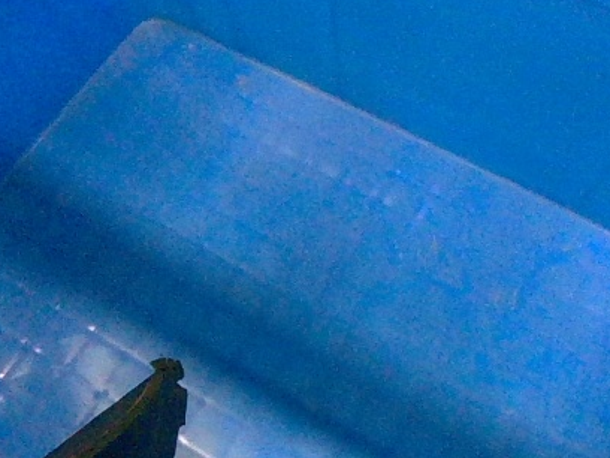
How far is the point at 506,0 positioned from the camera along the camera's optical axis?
0.21m

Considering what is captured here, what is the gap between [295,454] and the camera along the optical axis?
26.6 centimetres

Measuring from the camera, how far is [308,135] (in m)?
0.33

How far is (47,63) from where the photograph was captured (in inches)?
12.84

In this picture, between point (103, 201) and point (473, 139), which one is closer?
point (473, 139)

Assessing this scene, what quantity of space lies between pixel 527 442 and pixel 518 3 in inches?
7.26

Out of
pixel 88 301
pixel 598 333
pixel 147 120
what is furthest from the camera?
pixel 147 120

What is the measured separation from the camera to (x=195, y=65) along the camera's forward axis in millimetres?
351

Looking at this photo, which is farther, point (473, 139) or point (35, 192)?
point (35, 192)

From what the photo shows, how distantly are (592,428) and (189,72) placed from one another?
0.28m

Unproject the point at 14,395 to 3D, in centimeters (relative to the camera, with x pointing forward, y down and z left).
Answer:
(28.8, 7.7, 13.2)

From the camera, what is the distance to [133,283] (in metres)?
0.31

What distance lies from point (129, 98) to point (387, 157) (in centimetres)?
14.7

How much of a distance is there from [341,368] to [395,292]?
45mm

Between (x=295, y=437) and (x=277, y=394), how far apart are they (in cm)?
2.1

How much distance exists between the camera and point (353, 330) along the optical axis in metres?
0.29

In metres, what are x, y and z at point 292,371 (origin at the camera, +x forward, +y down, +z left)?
(0.281, 0.067, 0.005)

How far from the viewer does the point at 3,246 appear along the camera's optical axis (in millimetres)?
320

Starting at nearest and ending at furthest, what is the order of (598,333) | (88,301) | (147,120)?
1. (598,333)
2. (88,301)
3. (147,120)

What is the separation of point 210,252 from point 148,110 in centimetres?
9.2

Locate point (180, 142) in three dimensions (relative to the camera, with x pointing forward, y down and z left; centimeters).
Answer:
(33.5, -4.6, 6.6)

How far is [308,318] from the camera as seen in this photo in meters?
0.29

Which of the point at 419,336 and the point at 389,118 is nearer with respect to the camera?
the point at 419,336
